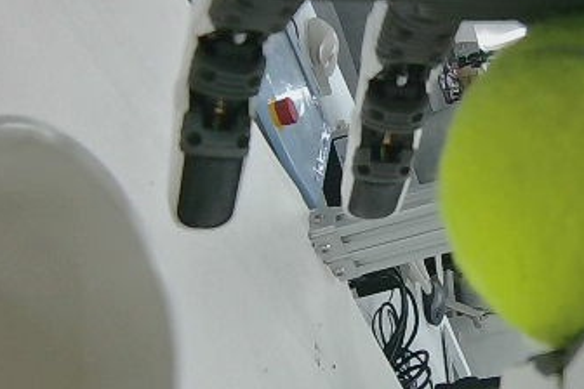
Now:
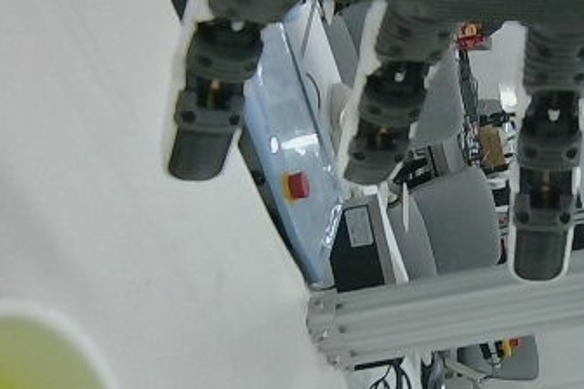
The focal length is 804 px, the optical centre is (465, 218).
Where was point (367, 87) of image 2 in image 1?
on the gripper
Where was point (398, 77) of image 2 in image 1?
on the gripper
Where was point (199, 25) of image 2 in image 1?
on the gripper
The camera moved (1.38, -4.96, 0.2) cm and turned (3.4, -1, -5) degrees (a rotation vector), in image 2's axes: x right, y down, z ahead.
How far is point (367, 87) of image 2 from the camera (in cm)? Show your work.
In image 1: it moves with the camera, so can't triangulate
Depth by eye ≈ 21.8 cm
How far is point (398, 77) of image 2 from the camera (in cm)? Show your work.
In image 1: it moves with the camera, so can't triangulate
Depth by eye ≈ 21.3 cm
